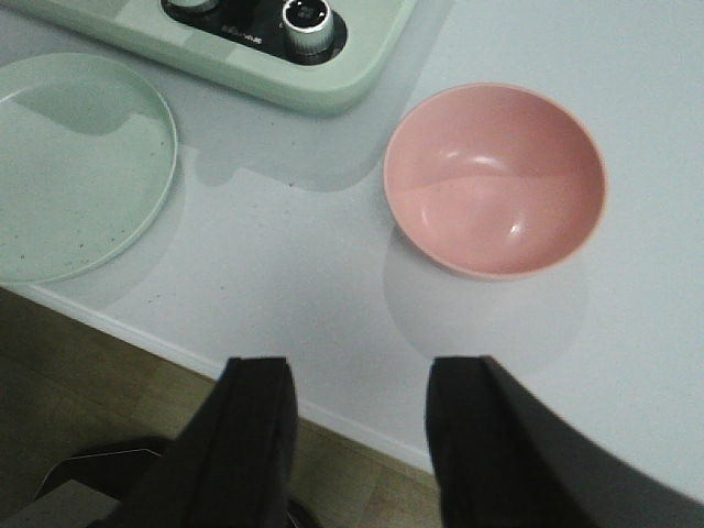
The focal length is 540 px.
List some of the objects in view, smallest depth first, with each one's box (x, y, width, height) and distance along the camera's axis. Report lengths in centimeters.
1. mint green kitchen appliance: [0, 0, 416, 114], 36.0 cm
2. pink bowl: [384, 84, 222, 195], 37.3 cm
3. light green plate: [0, 54, 177, 231], 40.3 cm

